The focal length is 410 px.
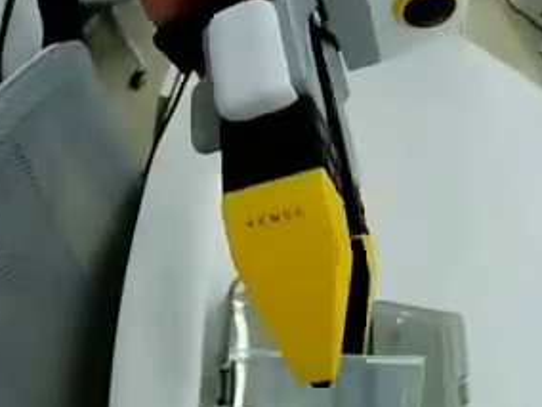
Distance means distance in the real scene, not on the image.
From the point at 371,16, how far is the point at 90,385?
29.6cm

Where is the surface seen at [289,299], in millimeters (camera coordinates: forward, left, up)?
(94, -4, -22)

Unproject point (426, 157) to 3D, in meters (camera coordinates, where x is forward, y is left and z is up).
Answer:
(0.495, -0.199, 0.062)

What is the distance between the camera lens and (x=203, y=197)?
362 mm

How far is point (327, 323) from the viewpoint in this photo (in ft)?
0.302

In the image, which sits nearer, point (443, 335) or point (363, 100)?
point (443, 335)

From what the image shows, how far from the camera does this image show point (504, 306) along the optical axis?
42.0 centimetres

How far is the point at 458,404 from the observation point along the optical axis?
308 millimetres

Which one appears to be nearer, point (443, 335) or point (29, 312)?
point (29, 312)

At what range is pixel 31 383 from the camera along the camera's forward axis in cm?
21.8

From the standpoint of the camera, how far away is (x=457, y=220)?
45.8 centimetres

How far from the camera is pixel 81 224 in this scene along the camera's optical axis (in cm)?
28.9

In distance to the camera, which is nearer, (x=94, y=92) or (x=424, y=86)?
(x=94, y=92)

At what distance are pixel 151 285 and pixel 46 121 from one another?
15.0 centimetres

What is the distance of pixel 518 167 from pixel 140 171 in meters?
0.568

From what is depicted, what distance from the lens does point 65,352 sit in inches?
10.18

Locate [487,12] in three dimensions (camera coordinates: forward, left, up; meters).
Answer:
(3.011, -1.867, 1.807)

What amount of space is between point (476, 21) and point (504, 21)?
71.8 centimetres

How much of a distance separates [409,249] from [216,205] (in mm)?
207

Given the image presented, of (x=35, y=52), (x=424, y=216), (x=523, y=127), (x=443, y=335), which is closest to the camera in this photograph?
(x=35, y=52)

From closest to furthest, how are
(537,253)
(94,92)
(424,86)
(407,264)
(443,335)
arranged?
(94,92) → (443,335) → (407,264) → (537,253) → (424,86)

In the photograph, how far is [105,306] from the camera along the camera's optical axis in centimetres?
30.5

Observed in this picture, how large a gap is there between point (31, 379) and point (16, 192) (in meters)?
0.120
